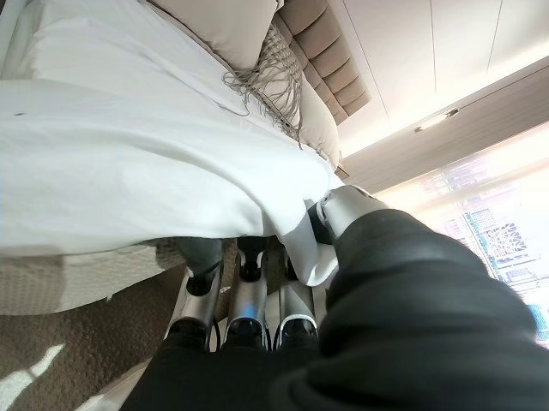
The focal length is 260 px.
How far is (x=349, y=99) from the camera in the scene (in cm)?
191.7

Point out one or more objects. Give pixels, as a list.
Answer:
- white cloth (129, 171)

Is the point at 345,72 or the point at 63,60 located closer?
the point at 63,60

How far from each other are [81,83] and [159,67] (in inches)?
10.10

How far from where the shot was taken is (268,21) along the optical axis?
3.635ft

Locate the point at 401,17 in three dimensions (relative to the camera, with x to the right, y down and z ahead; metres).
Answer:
(0.741, -1.113, 1.587)

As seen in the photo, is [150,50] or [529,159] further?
[529,159]

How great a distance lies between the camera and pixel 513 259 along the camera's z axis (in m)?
2.152

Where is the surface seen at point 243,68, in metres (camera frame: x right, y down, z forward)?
(-0.129, -0.560, 1.081)

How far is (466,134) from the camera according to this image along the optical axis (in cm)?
234.2

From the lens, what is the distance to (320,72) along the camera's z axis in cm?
162.0

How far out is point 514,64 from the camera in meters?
2.021

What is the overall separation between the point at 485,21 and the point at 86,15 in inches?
84.73

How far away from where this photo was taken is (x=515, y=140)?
7.128 ft

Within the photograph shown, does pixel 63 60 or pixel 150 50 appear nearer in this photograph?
pixel 63 60

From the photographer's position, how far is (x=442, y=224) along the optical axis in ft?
8.314

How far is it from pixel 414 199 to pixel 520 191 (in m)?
0.777

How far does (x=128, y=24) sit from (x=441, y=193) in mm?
2704
